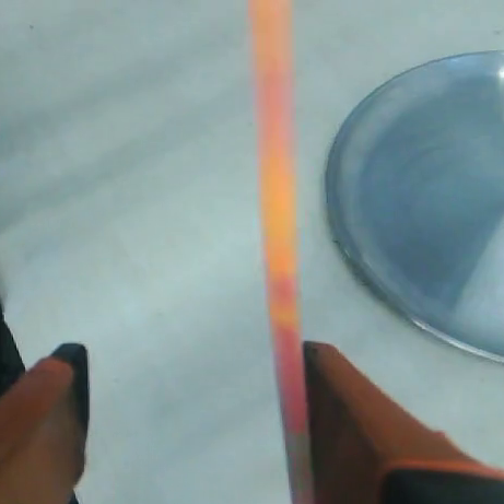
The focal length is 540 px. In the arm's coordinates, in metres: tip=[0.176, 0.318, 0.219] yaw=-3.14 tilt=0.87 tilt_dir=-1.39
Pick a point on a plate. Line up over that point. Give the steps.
Plate: at (464, 197)
Spot straight below the gripper: (265, 477)
Error right in the image ~ 0.152 m
Error up in the image ~ 0.190 m
Image right, in the arm's axes = (cos(yaw), sin(yaw)) = (cos(-3.14), sin(-3.14)) = (-1.000, -0.002)
Image up, in the arm's axes = (-sin(yaw), cos(yaw)) = (0.002, -1.000)
Move = error right * image right + error up * image up = 0.152 * (-1.000, -0.002) + 0.190 * (0.002, -1.000) = (-0.152, -0.190) m
New position = tip + move = (0.176, 0.318) + (-0.152, -0.190) = (0.024, 0.128) m
Distance to move = sqrt((-0.152)**2 + (-0.190)**2) = 0.243 m
Lined up already (within 0.02 m)? 0.243 >= 0.02, so no
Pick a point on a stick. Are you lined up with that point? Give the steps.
Stick: at (276, 220)
Spot straight below the gripper: (265, 477)
Error right in the image ~ 0.015 m
Error up in the image ~ 0.182 m
Image right, in the arm's axes = (cos(yaw), sin(yaw)) = (cos(-3.14), sin(-3.14)) = (-1.000, -0.002)
Image up, in the arm's axes = (-sin(yaw), cos(yaw)) = (0.002, -1.000)
Move = error right * image right + error up * image up = 0.015 * (-1.000, -0.002) + 0.182 * (0.002, -1.000) = (-0.015, -0.182) m
New position = tip + move = (0.176, 0.318) + (-0.015, -0.182) = (0.161, 0.136) m
Distance to move = sqrt((-0.015)**2 + (-0.182)**2) = 0.183 m
Lined up (within 0.02 m)? 0.183 >= 0.02, so no
